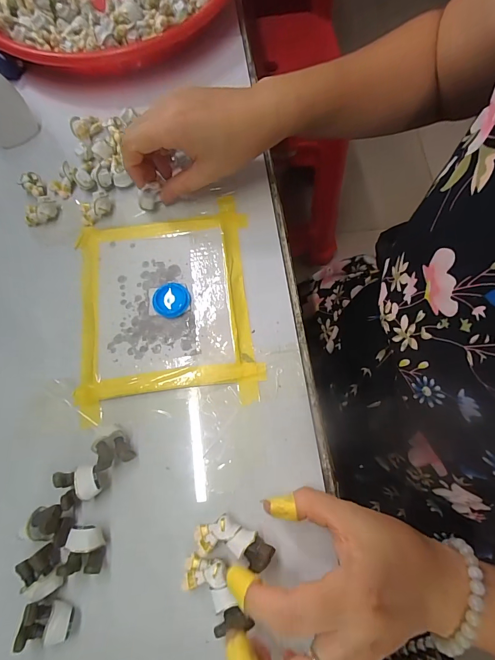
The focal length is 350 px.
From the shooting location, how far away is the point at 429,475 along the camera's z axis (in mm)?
324

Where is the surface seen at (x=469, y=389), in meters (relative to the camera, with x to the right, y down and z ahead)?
(0.139, 0.037, 0.219)

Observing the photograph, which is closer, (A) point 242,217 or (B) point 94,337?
(B) point 94,337

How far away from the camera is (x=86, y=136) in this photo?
0.32 meters

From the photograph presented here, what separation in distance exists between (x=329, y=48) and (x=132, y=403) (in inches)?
41.39

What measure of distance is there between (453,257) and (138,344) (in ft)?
0.75

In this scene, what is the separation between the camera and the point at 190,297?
0.28 metres

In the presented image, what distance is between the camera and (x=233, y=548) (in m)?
0.21

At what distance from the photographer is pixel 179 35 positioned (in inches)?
13.55

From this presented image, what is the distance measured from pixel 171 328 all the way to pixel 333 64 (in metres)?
0.26

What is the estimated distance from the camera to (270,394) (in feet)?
0.86

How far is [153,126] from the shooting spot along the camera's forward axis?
0.25 meters

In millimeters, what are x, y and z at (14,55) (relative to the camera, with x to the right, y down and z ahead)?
(-233, -275, 350)

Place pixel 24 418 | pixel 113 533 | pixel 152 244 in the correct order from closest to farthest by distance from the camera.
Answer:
pixel 113 533 < pixel 24 418 < pixel 152 244

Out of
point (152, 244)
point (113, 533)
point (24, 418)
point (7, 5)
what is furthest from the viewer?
point (7, 5)

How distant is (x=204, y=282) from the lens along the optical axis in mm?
290

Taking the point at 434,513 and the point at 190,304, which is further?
the point at 434,513

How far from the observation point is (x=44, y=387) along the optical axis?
0.27 m

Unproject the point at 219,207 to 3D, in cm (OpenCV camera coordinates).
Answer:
(-2.5, -11.1, 31.4)

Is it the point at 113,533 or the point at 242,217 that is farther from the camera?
the point at 242,217

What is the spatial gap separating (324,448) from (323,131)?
27.3 centimetres

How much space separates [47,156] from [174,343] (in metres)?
0.26

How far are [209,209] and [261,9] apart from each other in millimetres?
1236
